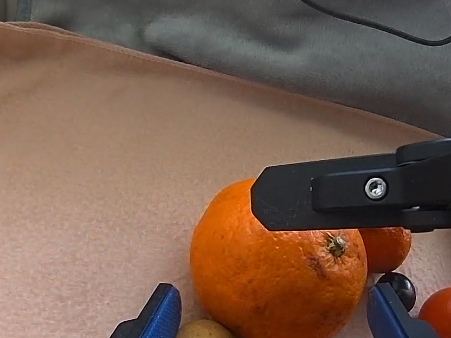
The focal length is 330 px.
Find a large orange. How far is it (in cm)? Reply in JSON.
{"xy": [285, 292], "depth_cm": 10.5}
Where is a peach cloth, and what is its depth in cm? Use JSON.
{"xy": [26, 223], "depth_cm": 12.3}
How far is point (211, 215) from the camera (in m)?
0.120
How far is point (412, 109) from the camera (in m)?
0.254
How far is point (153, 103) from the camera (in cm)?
20.3
